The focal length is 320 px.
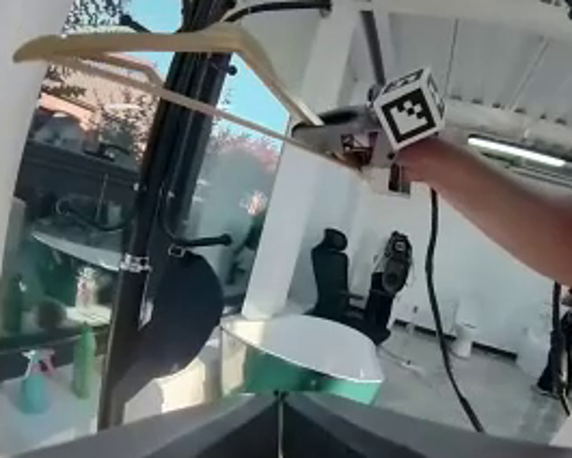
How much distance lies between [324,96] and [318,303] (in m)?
1.532

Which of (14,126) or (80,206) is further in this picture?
(80,206)

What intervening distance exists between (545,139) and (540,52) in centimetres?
132.9

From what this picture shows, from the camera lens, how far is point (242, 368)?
44.57 inches

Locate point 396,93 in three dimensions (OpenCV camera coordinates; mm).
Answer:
(124, -152, 343)

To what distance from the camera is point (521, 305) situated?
336.6cm

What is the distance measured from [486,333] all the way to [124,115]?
4303mm

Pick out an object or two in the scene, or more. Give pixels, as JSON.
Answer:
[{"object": "hanger", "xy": [141, 46]}]

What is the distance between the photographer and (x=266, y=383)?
104.3 centimetres

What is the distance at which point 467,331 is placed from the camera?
11.827 feet

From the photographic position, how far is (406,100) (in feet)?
1.129

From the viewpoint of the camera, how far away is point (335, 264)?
2.553m

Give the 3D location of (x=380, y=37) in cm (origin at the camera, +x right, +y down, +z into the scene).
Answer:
(73.9, -148.9, 229.2)

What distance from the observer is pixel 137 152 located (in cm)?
107.1

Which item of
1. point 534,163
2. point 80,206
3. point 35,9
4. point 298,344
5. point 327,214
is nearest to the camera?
point 35,9

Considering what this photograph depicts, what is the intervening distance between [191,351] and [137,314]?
109 millimetres

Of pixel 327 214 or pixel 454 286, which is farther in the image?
pixel 454 286

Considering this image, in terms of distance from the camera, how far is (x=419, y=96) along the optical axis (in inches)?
13.34
